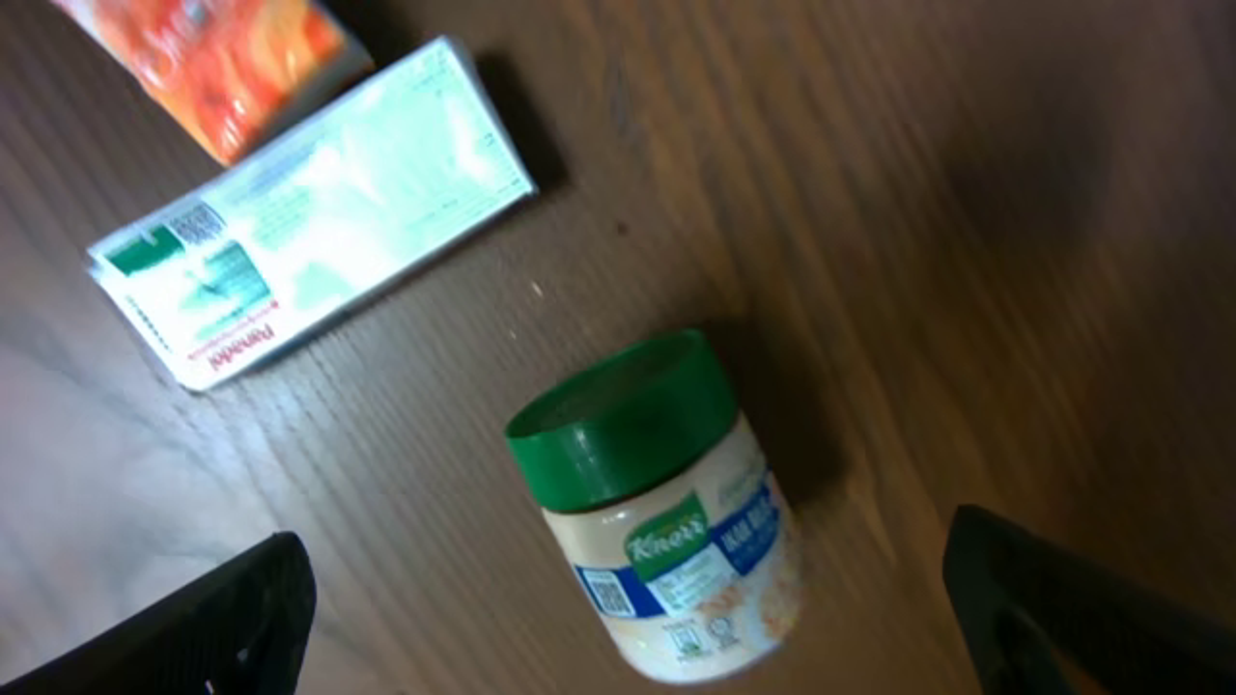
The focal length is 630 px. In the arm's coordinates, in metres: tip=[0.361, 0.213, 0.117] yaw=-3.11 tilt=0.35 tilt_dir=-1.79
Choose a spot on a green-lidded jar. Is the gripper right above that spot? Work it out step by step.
Green-lidded jar: pixel (657, 510)
Where the gripper would land: (590, 466)
Gap right in the image: about 0.017 m
Gap up in the image: about -0.012 m
Image right, in the arm's axes = (cos(yaw), sin(yaw)) = (cos(-3.11), sin(-3.11)) = (-1.000, -0.032)
Image up, in the arm's axes = (-sin(yaw), cos(yaw)) = (0.032, -1.000)
Move = gap right * image right + gap up * image up = 0.017 * (-1.000, -0.032) + (-0.012) * (0.032, -1.000) = (-0.017, 0.011) m
Target = tip + move = (0.361, 0.213) + (-0.017, 0.011) = (0.344, 0.224) m
Distance to move = sqrt((-0.017)^2 + 0.011^2) = 0.02025 m
Lined up (within 0.02 m)? 0.02025 >= 0.02, so no
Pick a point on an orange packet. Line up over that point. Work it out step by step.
Orange packet: pixel (234, 60)
Where the gripper would land: (590, 466)
Gap right in the image: about -0.097 m
Gap up in the image: about 0.105 m
Image right, in the arm's axes = (cos(yaw), sin(yaw)) = (cos(-3.11), sin(-3.11)) = (-1.000, -0.032)
Image up, in the arm's axes = (-sin(yaw), cos(yaw)) = (0.032, -1.000)
Move = gap right * image right + gap up * image up = -0.097 * (-1.000, -0.032) + 0.105 * (0.032, -1.000) = (0.100, -0.102) m
Target = tip + move = (0.361, 0.213) + (0.100, -0.102) = (0.461, 0.111) m
Distance to move = sqrt(0.100^2 + (-0.102)^2) = 0.143 m
Lined up before moving (within 0.02 m)? 0.143 >= 0.02, so no
